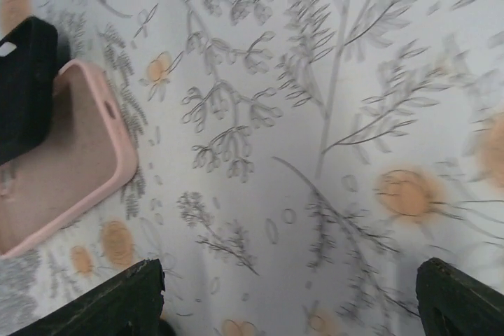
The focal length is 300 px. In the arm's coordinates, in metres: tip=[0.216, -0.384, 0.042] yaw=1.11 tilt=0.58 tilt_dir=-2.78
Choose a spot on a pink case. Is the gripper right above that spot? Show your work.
Pink case: pixel (62, 162)
Where the gripper would land: (324, 246)
Error right in the image ≈ -0.173 m
Error up in the image ≈ 0.036 m
Image right, in the arm's axes = (cos(yaw), sin(yaw)) = (cos(1.11), sin(1.11)) = (0.445, 0.896)
Image up, in the arm's axes = (-sin(yaw), cos(yaw)) = (-0.896, 0.445)
Move = error right × image right + error up × image up = -0.173 × (0.445, 0.896) + 0.036 × (-0.896, 0.445) = (-0.109, -0.139) m
Target = tip + move = (0.216, -0.384) + (-0.109, -0.139) = (0.107, -0.523) m
Length of the move = √((-0.109)² + (-0.139)²) = 0.177 m
Lined up (within 0.02 m)? 0.177 ≥ 0.02, so no
